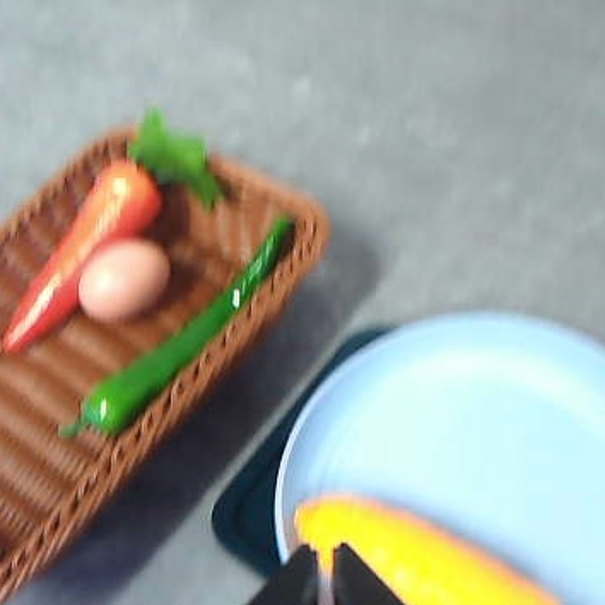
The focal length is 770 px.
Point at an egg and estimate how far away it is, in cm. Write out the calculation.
Location: (122, 279)
Endpoints: (83, 307), (164, 253)
Size in the image = sqrt((164 - 83)^2 + (307 - 253)^2) = 97 px
True size: about 6.0 cm
Depth = focal length * true size / size in the image = 770 * 6.0 / 97 = 47.6 cm
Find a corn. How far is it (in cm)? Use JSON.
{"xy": [438, 592], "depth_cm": 33.6}
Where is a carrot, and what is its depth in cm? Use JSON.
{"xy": [77, 255], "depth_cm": 48.5}
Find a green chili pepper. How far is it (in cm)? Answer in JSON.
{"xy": [180, 351], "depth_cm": 44.4}
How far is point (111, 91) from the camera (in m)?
0.664
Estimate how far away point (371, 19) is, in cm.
65.5
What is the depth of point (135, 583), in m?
0.412
